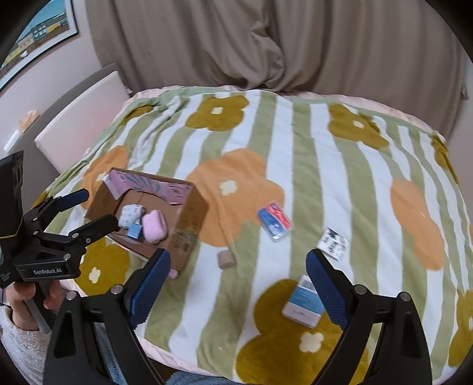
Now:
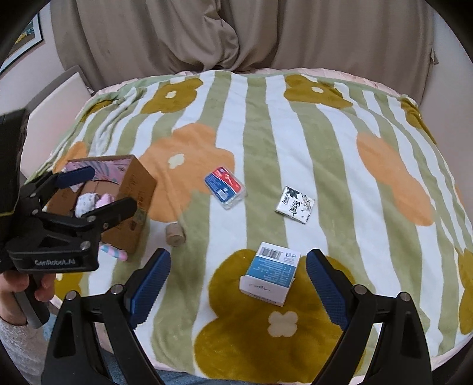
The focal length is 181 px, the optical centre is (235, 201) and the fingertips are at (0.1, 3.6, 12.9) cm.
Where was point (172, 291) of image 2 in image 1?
[221, 309]
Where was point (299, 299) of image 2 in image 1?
[326, 324]
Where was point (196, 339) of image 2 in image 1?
[239, 351]
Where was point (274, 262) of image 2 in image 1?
[312, 293]
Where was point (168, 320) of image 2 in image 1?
[216, 334]
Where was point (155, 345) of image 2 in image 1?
[201, 354]
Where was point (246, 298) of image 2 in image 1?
[285, 320]
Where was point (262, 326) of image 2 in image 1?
[295, 343]
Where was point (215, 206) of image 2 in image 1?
[264, 238]
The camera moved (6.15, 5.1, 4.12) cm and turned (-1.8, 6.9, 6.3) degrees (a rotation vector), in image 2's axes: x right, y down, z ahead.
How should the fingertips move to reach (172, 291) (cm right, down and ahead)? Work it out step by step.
Match in image 1: (221, 309)
Lens distortion: too large to triangulate
Depth ≈ 26.2 cm
Right of the camera ≈ -10.6 cm
Down from the camera ≈ 14.9 cm
From the fingertips = (right, down, depth) - fingertips = (-10.6, 14.9, 26.2) - (0.1, 3.6, 12.9) = (-10.7, 11.3, 13.3) cm
If I closed now, would that point be between the fingertips? no
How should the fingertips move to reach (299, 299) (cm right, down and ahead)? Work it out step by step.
Match in image 1: (326, 324)
Lens distortion: too large to triangulate
Depth ≈ 21.8 cm
Right of the camera ≈ 9.0 cm
Down from the camera ≈ 13.9 cm
From the fingertips = (right, down, depth) - fingertips = (9.0, 13.9, 21.8) - (0.1, 3.6, 12.9) = (8.9, 10.3, 8.9) cm
If I closed now, would that point be between the fingertips? no
